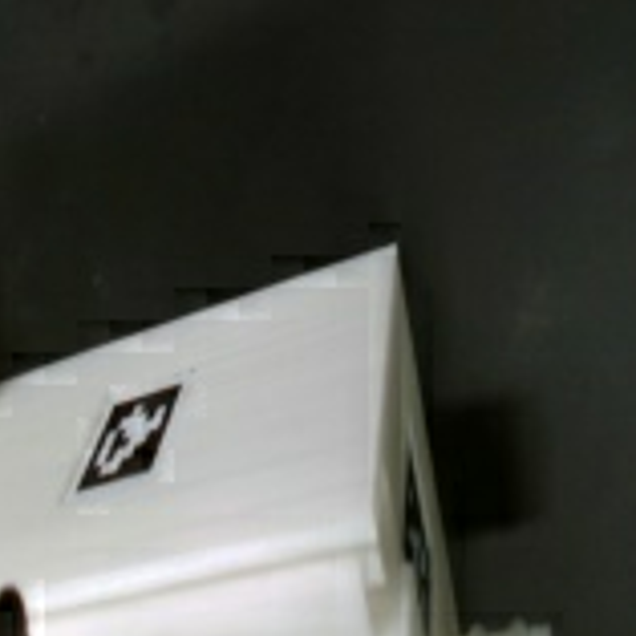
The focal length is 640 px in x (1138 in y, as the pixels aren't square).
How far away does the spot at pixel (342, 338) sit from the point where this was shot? Roughly 14.3 centimeters from the viewpoint.
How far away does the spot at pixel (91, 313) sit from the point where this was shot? Roughly 18.0 centimeters from the viewpoint.
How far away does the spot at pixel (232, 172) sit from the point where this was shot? Roughly 16.0 centimeters from the viewpoint.
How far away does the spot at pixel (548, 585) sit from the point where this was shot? Roughly 18.0 centimeters from the viewpoint.
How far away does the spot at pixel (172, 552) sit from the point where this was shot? Roughly 12.3 centimeters from the viewpoint.
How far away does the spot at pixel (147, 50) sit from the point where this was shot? Roughly 15.5 centimeters from the viewpoint.
